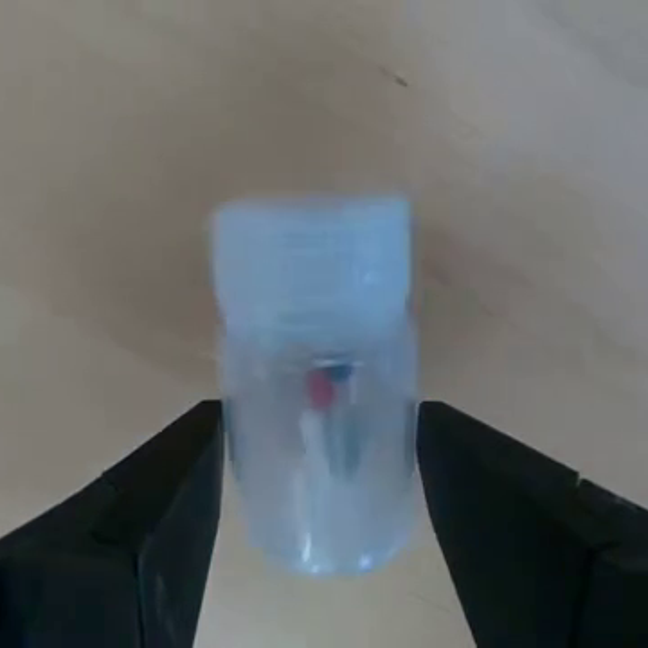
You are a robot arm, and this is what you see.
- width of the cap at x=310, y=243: 3.8 centimeters
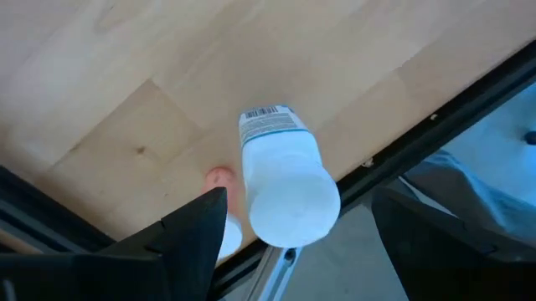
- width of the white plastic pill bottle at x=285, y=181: 3.7 centimeters
